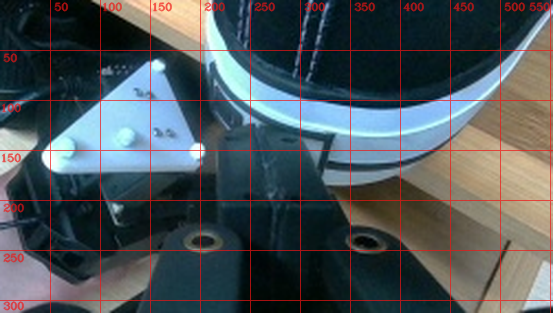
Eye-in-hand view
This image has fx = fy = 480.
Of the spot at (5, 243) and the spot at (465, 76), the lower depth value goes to the spot at (465, 76).
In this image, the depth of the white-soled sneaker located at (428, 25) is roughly 10 centimetres.
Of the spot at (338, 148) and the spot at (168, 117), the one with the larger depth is the spot at (168, 117).
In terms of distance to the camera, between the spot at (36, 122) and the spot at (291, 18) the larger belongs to the spot at (36, 122).
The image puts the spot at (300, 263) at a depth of 8 centimetres.
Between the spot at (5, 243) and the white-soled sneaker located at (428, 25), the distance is 21 centimetres.
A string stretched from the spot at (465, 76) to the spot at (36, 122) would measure 27 centimetres.
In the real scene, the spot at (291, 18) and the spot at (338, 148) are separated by 3 centimetres, point to point.
